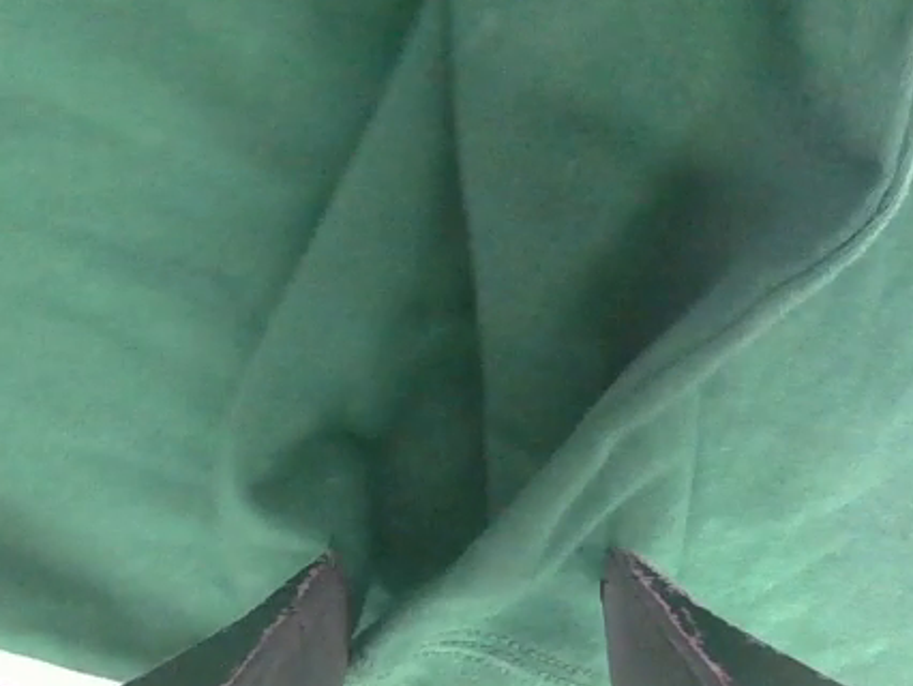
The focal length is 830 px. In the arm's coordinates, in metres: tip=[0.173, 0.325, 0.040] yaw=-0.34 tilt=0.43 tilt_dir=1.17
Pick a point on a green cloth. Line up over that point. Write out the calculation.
Green cloth: at (472, 269)
Where the gripper would land: (477, 566)
Offset right in the picture: about -0.001 m
Offset up in the picture: about 0.050 m
Picture right, in the arm's axes = (cos(yaw), sin(yaw)) = (cos(-0.34), sin(-0.34)) = (0.943, -0.333)
Picture up, in the arm's axes = (-sin(yaw), cos(yaw)) = (0.333, 0.943)
Move = offset right * picture right + offset up * picture up = -0.001 * (0.943, -0.333) + 0.050 * (0.333, 0.943) = (0.016, 0.047) m
Goal = tip + move = (0.173, 0.325) + (0.016, 0.047) = (0.189, 0.372) m
Length of the move = sqrt(0.016^2 + 0.047^2) = 0.050 m
Lined up to begin with (within 0.02 m)? 0.050 >= 0.02, so no
